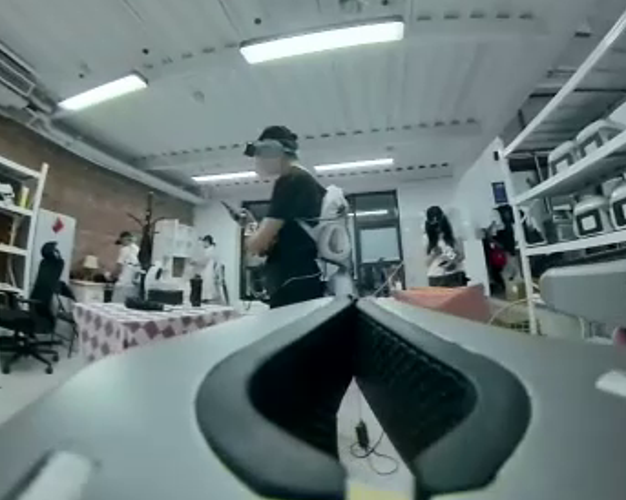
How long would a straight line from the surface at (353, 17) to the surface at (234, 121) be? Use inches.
82.8
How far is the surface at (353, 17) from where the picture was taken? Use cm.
154.0
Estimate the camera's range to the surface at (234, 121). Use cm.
317.9
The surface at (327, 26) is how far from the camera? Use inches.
53.0
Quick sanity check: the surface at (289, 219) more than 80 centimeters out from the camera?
yes
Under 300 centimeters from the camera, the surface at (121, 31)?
yes
